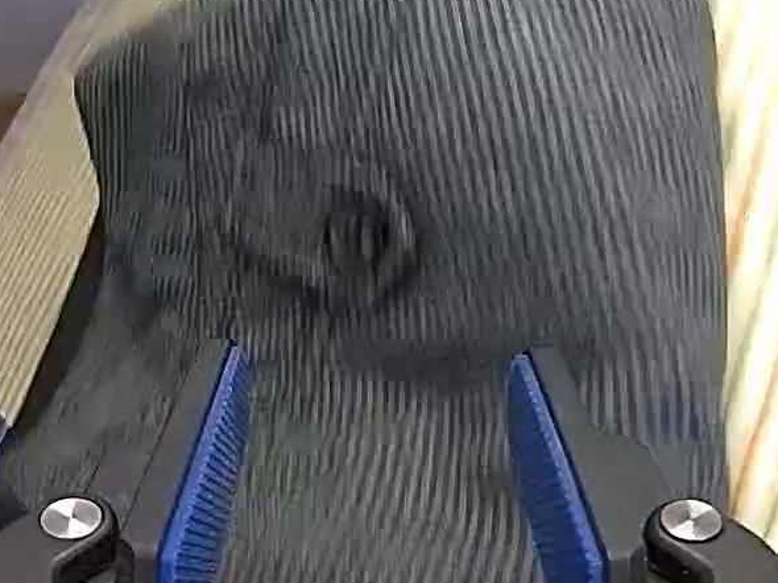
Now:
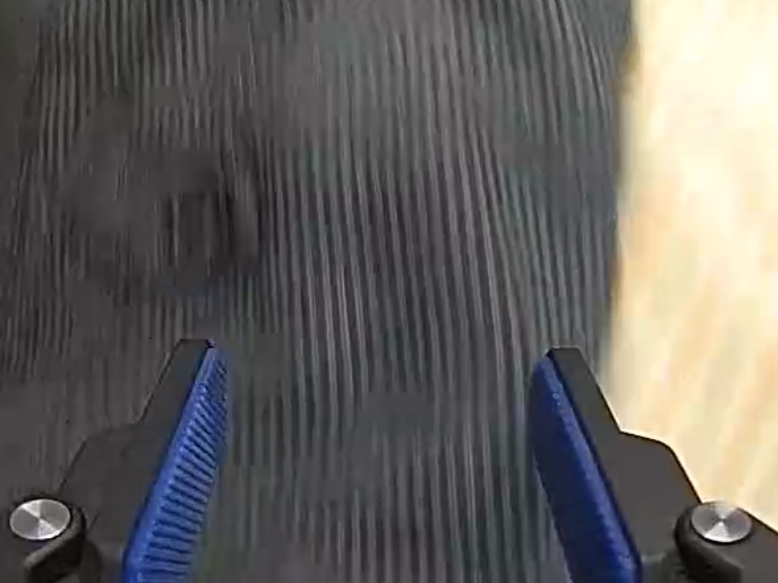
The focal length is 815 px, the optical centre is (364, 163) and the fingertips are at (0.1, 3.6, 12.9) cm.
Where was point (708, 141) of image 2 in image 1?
out of view
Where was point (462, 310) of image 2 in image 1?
[584, 293]
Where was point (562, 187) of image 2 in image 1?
[659, 172]
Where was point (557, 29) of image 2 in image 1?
[637, 22]
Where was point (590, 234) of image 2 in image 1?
[688, 214]
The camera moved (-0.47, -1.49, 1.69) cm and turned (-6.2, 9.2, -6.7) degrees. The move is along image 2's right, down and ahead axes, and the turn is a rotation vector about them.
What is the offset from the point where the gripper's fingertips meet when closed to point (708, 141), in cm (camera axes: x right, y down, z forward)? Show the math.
In image 1: out of view, so can't triangulate
Depth ≈ 17.6 cm
Right of the camera ≈ 7.9 cm
Down from the camera ≈ -0.5 cm
From the fingertips = (right, down, depth) − fingertips = (7.9, -0.5, 17.6) − (0.1, 3.6, 12.9) = (7.8, -4.1, 4.7) cm
Between the fingers? no
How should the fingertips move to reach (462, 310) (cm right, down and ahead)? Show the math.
In image 1: (584, 293)
Lens distortion: small
Corrected for the turn = (584, 293) rotated by (6.2, -9.2, 6.7) degrees = (436, 218)
Shift in y = 218 − 310 = -92 px
Pixels from centre = 218 − 163 = 55 px
Depth = (focal length × move down − pixels from centre × move ahead) ÷ shift = (815 × (-1.49) − 55 × 1.69) ÷ (-92) = (-1214.35 − 92.95) ÷ (-92) = -1307.3 ÷ (-92) = 14.2 cm
Right of the camera = (x − centre x) × depth ÷ focal length = (462 − 364) × 14.2 ÷ 815 = 1.7 cm
Down from the camera = (y − centre y) × depth ÷ focal length = (310 − 163) × 14.2 ÷ 815 = 2.6 cm
From the fingertips = (right, down, depth) − fingertips = (1.7, 2.6, 14.2) − (0.1, 3.6, 12.9) = (1.6, -1.0, 1.3) cm
Between the fingers? maybe
